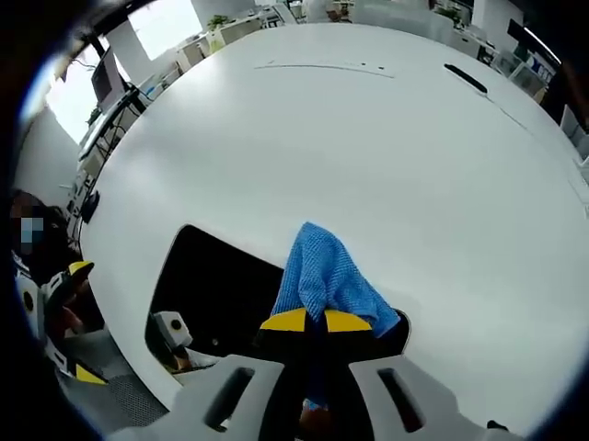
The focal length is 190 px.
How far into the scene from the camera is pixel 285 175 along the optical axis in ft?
0.596

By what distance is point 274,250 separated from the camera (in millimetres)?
154

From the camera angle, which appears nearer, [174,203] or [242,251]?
[242,251]

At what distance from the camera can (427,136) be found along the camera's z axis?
0.179 meters

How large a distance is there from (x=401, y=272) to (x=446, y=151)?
15.3cm

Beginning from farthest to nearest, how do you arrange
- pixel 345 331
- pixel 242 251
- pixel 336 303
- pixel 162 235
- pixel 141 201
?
1. pixel 141 201
2. pixel 162 235
3. pixel 242 251
4. pixel 336 303
5. pixel 345 331

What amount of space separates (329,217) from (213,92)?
0.376m

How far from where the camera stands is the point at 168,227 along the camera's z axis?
184mm

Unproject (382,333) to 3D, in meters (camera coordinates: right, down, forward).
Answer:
(0.051, 0.074, 0.108)

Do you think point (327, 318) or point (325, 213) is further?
point (325, 213)

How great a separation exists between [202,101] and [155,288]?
0.354 meters

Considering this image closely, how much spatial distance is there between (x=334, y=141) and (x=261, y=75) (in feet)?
0.851

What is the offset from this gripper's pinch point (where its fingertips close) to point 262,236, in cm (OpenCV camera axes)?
(-4.8, -4.4, 3.3)

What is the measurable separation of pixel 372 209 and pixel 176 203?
0.216 meters

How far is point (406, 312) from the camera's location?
0.118 m

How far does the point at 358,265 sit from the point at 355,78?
0.958 feet

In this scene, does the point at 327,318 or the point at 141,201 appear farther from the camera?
the point at 141,201

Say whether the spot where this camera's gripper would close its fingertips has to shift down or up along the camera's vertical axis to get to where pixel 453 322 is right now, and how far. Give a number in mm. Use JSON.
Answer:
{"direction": "down", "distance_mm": 26}

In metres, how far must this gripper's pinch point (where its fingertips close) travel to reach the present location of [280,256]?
0.048

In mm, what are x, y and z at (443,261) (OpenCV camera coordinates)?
(113, 32, 128)

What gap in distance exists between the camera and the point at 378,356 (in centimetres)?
6.1

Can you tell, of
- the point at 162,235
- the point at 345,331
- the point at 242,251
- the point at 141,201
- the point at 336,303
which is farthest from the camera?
the point at 141,201

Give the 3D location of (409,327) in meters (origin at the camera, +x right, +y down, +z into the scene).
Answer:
(0.075, 0.076, 0.110)

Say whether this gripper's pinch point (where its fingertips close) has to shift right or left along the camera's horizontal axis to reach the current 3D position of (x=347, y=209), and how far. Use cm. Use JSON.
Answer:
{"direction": "right", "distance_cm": 2.3}

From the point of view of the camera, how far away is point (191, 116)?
0.279 m

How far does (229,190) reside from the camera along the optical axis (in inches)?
7.34

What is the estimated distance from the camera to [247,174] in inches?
7.52
